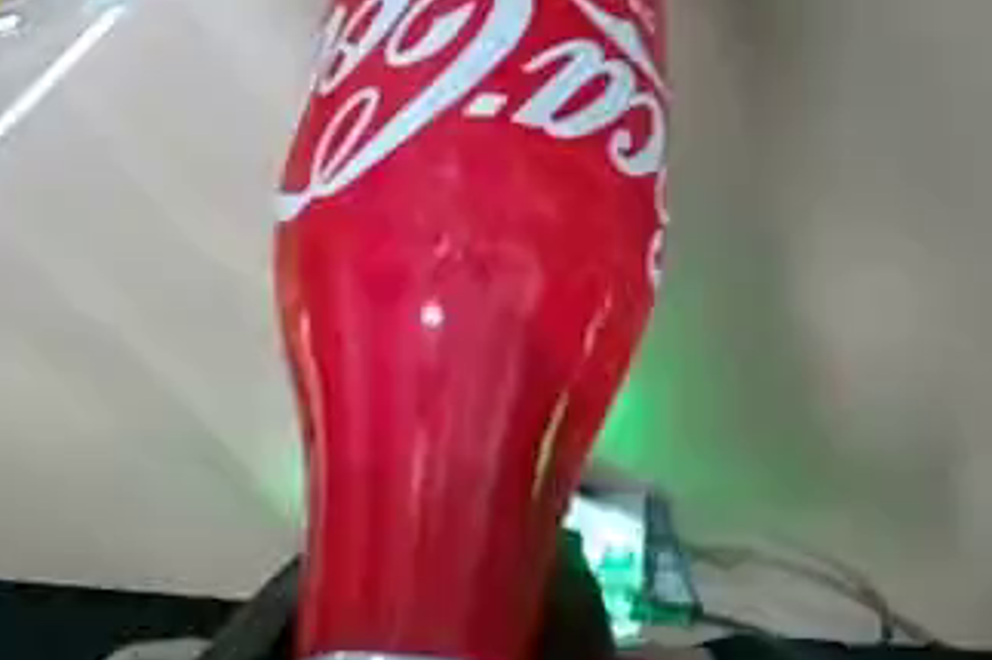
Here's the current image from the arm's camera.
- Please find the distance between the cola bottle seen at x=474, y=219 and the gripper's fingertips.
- 5.3 centimetres
